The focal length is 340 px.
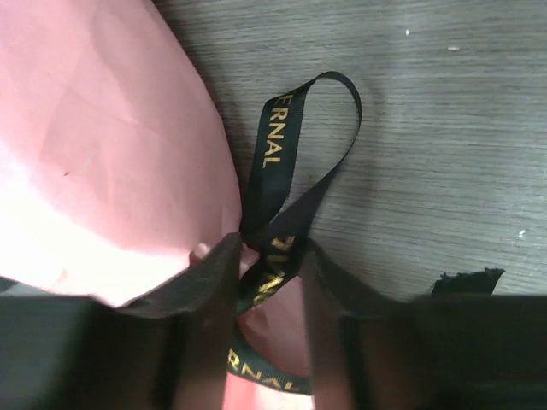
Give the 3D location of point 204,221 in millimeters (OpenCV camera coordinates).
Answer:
(-32, 8, 151)

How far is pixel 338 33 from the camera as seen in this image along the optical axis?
165mm

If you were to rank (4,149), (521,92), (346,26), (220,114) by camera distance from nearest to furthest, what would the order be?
(4,149) < (521,92) < (346,26) < (220,114)

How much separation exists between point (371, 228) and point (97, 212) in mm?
134

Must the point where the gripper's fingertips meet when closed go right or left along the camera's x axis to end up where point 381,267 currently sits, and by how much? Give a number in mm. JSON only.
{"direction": "right", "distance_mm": 63}

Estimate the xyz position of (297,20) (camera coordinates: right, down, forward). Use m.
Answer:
(0.011, -0.095, 0.172)

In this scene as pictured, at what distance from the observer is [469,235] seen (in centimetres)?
16.4

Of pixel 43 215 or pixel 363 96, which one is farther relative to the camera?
pixel 363 96

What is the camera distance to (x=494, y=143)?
15.0 cm

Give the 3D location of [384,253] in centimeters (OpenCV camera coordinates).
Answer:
(6.0, 2.7, 18.4)

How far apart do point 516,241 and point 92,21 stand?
0.687 ft

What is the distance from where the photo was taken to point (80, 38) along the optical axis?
13.0cm

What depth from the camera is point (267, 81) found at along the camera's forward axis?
0.186 metres

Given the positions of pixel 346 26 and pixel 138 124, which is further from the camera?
pixel 346 26

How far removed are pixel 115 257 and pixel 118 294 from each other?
32 millimetres

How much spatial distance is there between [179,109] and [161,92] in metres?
0.010

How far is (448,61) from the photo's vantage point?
0.149 metres

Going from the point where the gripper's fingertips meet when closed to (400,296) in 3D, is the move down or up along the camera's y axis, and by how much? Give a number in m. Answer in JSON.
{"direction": "down", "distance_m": 0.034}

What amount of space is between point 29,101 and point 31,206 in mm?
39

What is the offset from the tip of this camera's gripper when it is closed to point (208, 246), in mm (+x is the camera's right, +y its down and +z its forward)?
(-27, 1, 0)

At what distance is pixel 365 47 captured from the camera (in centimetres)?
16.2

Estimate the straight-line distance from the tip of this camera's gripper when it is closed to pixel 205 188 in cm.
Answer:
3.9

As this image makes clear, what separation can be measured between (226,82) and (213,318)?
0.164 m

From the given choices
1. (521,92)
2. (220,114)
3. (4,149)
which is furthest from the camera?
(220,114)

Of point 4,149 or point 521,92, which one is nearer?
point 4,149

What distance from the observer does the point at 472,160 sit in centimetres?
15.5

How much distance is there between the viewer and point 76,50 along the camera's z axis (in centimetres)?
12.9
